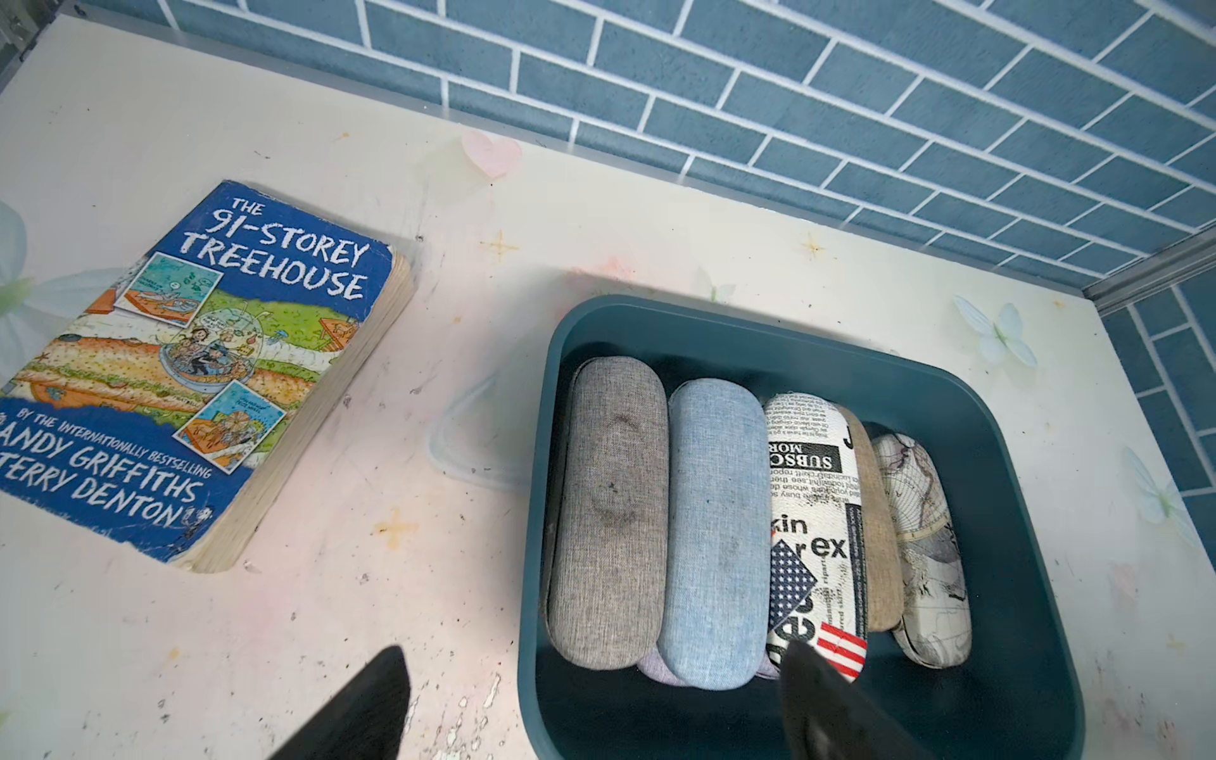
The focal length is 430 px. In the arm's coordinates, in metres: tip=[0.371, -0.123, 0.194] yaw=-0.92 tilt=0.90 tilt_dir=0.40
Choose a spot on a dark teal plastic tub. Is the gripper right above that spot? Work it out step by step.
Dark teal plastic tub: pixel (998, 705)
Where the gripper would land: (524, 620)
Gap right in the image ≈ 0.319 m
Gap up in the image ≈ -0.055 m
Image right, in the arm's axes = (cos(yaw), sin(yaw)) = (cos(-0.92), sin(-0.92)) = (0.606, -0.796)
Image up, in the arm's axes = (-sin(yaw), cos(yaw)) = (0.796, 0.606)
Move = gap right × image right + gap up × image up = 0.319 × (0.606, -0.796) + (-0.055) × (0.796, 0.606) = (0.150, -0.287) m
Goal = tip + move = (0.371, -0.123) + (0.150, -0.287) = (0.521, -0.410) m
Distance to move = √(0.150² + (-0.287)²) = 0.324 m
Lined up (within 0.02 m)? 0.324 ≥ 0.02, so no
